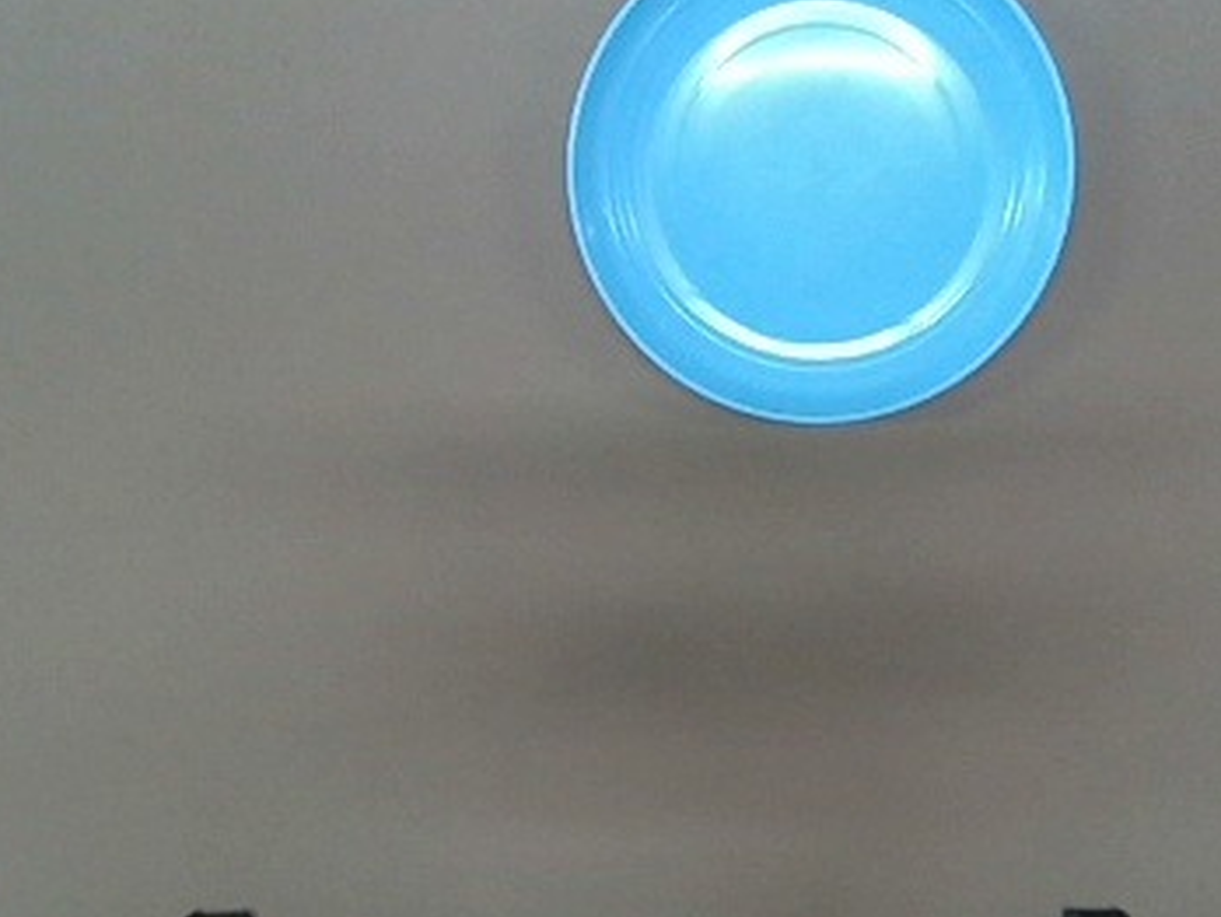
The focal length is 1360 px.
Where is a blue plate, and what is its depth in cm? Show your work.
Position in the image: (820, 148)
Edges: (572, 168), (1072, 168)
Apparent size = 1072 − 572 = 500 px
Real size ≈ 19.5 cm
Depth = focal length × real size / apparent size = 1360 × 19.5 / 500 = 53.0 cm
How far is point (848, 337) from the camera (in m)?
0.559
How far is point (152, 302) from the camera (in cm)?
57.3
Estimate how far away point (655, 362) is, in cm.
54.4
